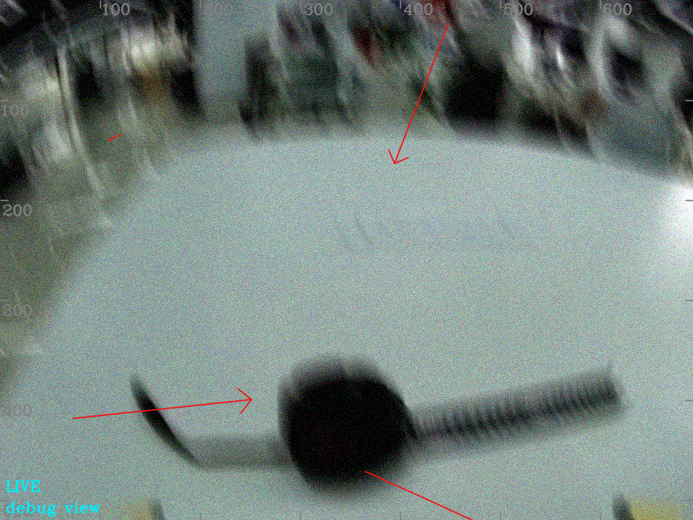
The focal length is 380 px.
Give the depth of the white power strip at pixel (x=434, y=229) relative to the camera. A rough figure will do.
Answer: 55 cm
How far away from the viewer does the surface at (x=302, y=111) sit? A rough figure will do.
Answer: 284 cm
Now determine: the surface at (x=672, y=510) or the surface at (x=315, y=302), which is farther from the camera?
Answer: The surface at (x=315, y=302)
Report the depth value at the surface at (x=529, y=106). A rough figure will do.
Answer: 328 cm
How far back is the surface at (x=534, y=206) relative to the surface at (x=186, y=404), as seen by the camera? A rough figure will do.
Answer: 34 cm
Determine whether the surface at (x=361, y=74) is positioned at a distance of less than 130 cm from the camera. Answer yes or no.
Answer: No
